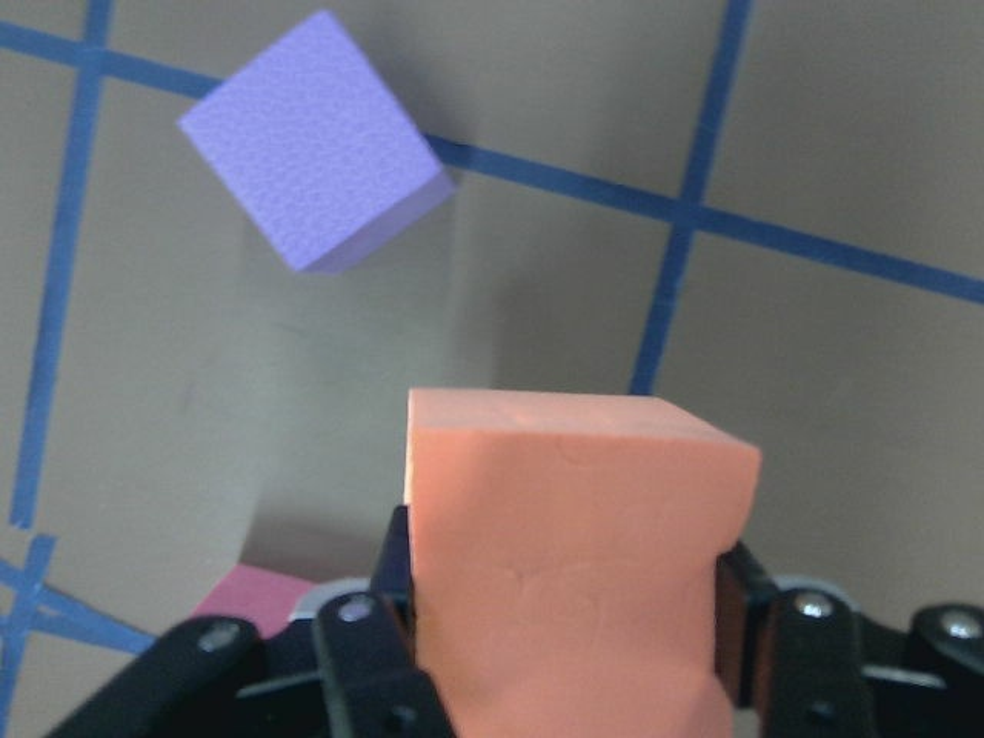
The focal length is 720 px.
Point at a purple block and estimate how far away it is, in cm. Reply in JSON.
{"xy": [305, 134], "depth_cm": 22.5}
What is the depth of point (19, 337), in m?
0.294
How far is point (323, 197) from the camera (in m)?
0.228
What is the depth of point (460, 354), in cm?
29.9
